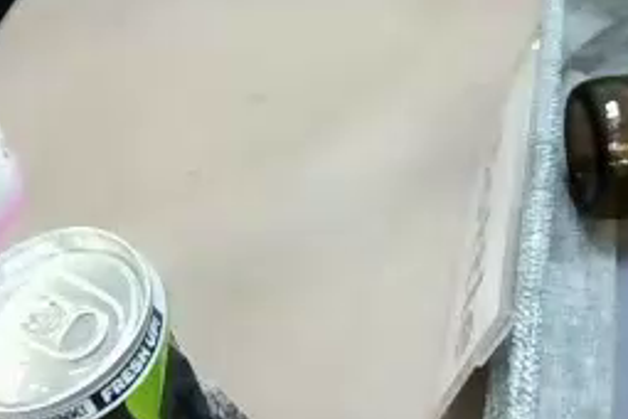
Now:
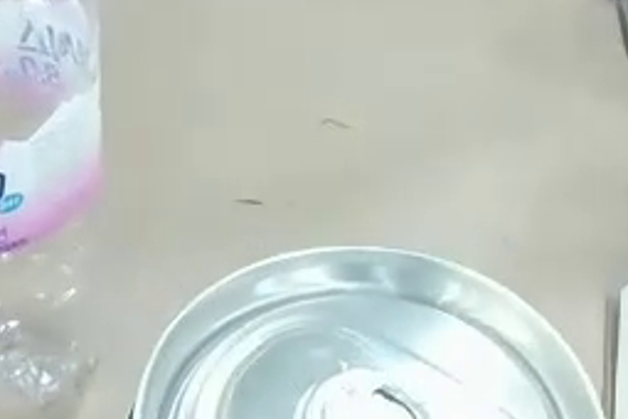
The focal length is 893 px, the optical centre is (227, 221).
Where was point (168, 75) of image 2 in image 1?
[133, 87]
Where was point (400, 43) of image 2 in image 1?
[315, 11]
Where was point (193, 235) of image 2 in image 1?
[150, 208]
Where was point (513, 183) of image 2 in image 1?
[400, 110]
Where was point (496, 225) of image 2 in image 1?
[381, 149]
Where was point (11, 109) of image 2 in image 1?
out of view
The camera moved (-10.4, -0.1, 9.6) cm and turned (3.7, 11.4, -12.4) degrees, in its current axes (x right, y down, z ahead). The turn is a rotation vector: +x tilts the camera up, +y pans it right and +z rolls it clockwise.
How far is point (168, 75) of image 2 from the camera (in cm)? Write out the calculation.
In image 1: (133, 87)
Lens distortion: small
With the camera's turn undone = (133, 87) rotated by (-3.7, -11.4, 12.4) degrees = (-24, 104)
Disparity in x = -24 - 168 = -192 px
Pixels from centre = -24 - 227 = -251 px
Depth = (focal length * move right - pixels from centre * move ahead) / disparity = (893 * (-10.4) - (-251) * 9.6) / (-192) = (-9287.2 - (-2409.6)) / (-192) = -6877.6 / (-192) = 35.8 cm
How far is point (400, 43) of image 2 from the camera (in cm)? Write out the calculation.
In image 1: (315, 11)
Lens distortion: small
With the camera's turn undone = (315, 11) rotated by (-3.7, -11.4, 12.4) degrees = (174, 76)
Disparity in x = 174 - 400 = -226 px
Pixels from centre = 174 - 227 = -53 px
Depth = (focal length * move right - pixels from centre * move ahead) / disparity = (893 * (-10.4) - (-53) * 9.6) / (-226) = (-9287.2 - (-508.8)) / (-226) = -8778.4 / (-226) = 38.8 cm
